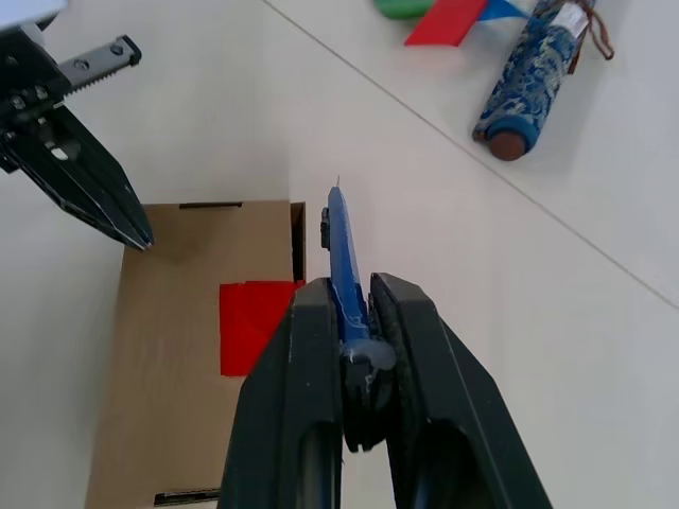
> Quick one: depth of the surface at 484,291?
0.275 m.
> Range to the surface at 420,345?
0.068 m.
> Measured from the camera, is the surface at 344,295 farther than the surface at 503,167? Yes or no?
No.
